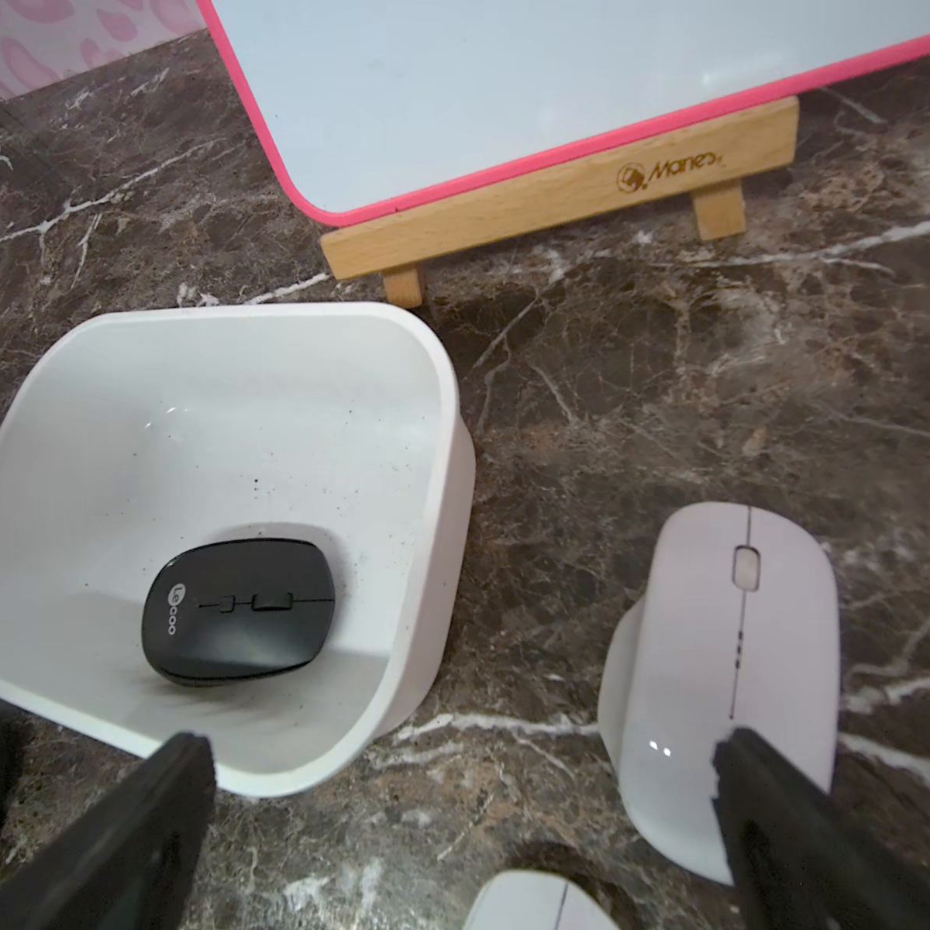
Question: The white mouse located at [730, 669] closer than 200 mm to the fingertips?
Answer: yes

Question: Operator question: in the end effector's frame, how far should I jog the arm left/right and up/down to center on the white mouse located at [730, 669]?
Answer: 83 mm right and 34 mm down

